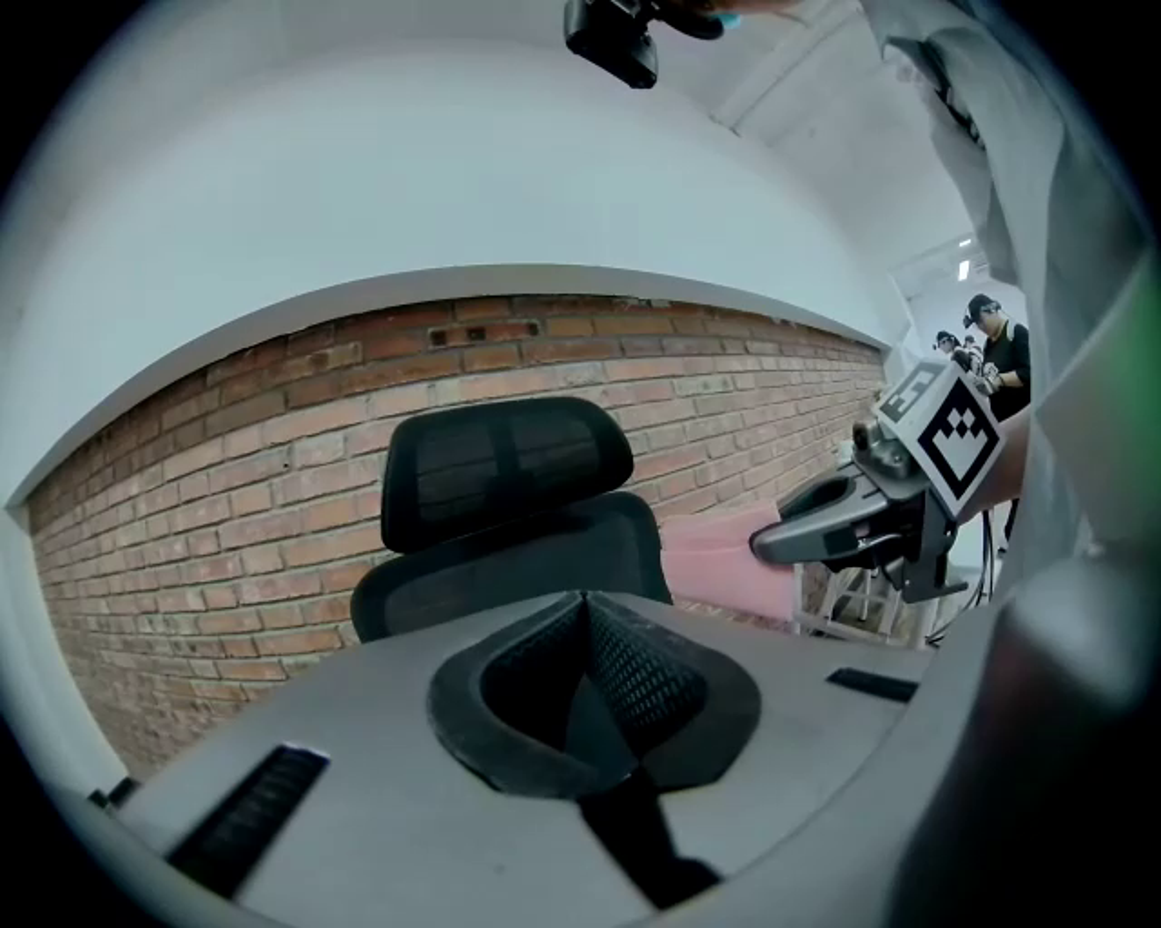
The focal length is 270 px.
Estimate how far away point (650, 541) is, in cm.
54.1
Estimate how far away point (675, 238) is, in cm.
56.2
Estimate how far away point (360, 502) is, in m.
0.435
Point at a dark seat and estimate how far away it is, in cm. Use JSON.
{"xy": [501, 510], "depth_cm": 37.6}
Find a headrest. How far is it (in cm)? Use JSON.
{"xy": [468, 468], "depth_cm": 34.1}
